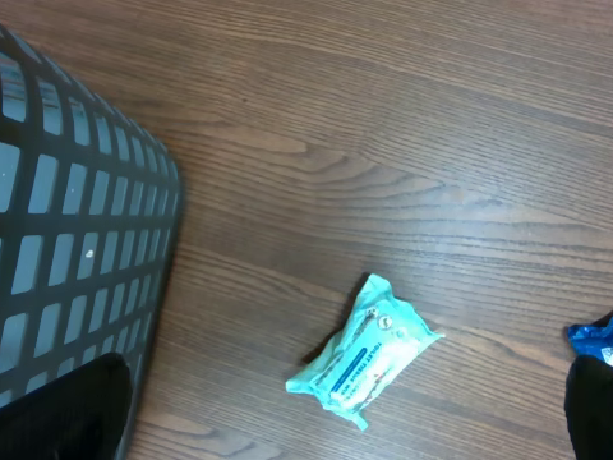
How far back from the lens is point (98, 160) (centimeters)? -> 25.0 cm
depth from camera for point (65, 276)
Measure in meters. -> 0.242 m
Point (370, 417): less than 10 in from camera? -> no
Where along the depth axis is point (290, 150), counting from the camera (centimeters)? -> 39.3 cm
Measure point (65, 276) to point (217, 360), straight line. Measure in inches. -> 7.7 in
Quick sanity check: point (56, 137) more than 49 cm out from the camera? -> no
